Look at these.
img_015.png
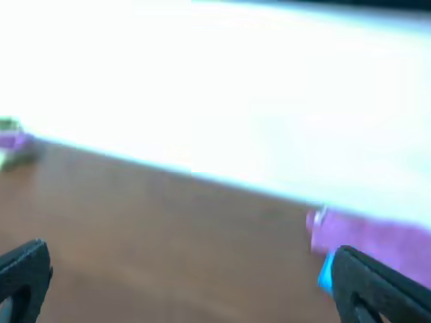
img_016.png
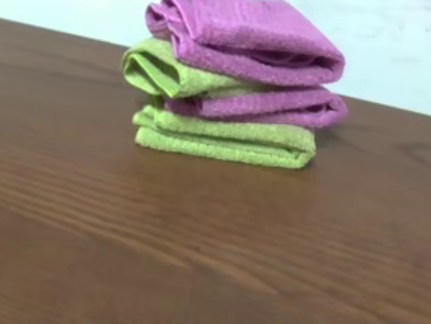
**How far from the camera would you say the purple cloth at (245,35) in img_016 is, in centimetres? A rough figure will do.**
40

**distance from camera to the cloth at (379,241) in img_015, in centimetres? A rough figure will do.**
49

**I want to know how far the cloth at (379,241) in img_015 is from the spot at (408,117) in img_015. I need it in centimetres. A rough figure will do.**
25

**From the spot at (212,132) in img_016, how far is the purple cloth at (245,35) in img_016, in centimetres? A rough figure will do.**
9

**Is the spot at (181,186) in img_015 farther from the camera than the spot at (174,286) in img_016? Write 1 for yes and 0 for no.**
1

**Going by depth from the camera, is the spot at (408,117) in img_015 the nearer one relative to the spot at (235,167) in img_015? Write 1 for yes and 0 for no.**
1

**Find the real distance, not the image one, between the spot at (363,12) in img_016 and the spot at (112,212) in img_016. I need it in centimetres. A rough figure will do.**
40

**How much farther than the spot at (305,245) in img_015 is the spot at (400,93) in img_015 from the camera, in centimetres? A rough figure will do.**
8

